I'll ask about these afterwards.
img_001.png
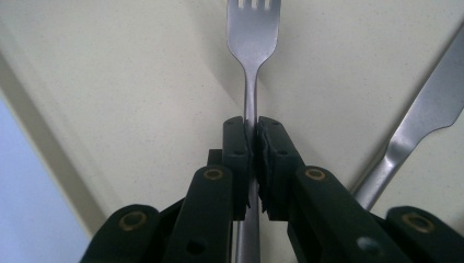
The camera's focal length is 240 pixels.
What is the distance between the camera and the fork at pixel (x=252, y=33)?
It's 0.100 metres away.
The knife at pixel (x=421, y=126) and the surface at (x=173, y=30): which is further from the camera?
Probably the surface at (x=173, y=30).
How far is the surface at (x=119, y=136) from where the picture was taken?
It's roughly 0.131 metres from the lens.
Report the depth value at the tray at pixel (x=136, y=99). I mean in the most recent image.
Looks like 0.133 metres.
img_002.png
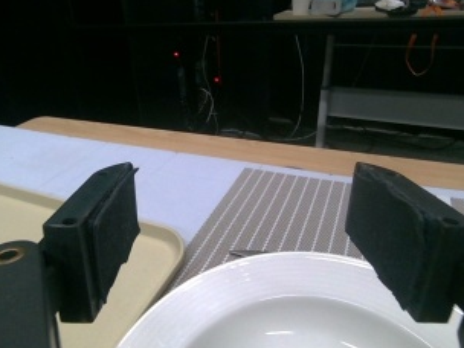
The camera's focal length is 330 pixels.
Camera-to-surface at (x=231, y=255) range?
0.274 metres or so.
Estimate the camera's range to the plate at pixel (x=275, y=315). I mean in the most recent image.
It's about 0.202 metres away.
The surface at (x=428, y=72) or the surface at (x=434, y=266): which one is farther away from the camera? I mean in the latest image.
I'd go with the surface at (x=428, y=72).
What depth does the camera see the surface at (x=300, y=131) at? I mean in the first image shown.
0.124 metres.
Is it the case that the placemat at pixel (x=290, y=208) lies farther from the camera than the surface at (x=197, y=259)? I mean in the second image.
Yep.
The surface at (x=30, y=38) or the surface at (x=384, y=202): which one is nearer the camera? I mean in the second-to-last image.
Looks like the surface at (x=384, y=202).
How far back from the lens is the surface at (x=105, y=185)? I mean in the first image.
It's about 0.128 metres away.
